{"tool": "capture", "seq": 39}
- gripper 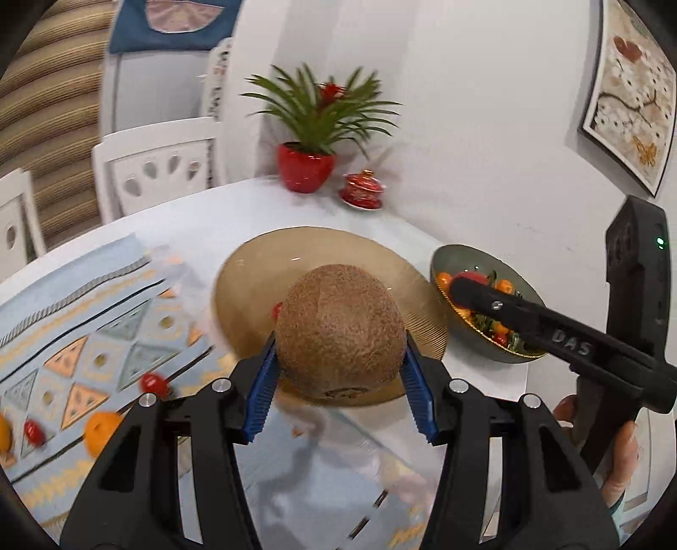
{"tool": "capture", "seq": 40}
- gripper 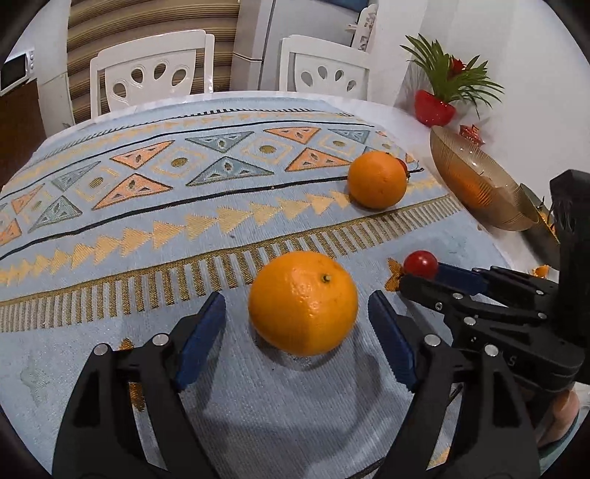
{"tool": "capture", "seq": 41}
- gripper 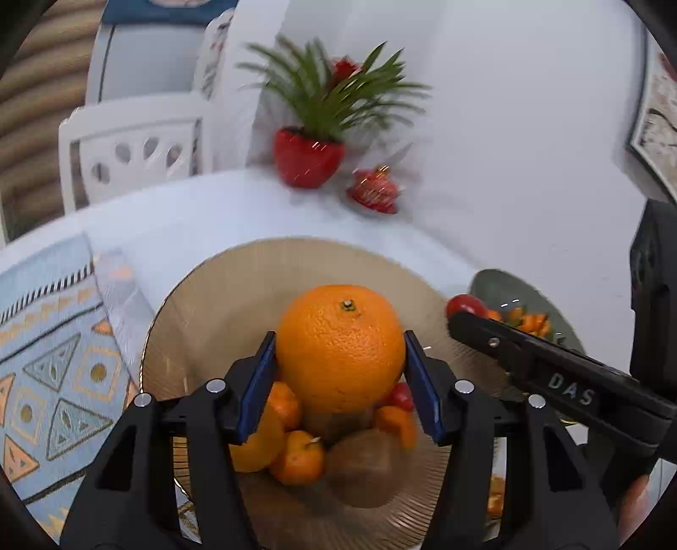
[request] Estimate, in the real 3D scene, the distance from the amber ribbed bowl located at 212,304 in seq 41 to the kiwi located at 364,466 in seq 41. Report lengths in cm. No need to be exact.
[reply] Roughly 16 centimeters.
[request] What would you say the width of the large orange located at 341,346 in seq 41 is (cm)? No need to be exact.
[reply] About 5 centimeters.
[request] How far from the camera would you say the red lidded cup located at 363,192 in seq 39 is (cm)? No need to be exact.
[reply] About 59 centimeters from the camera.
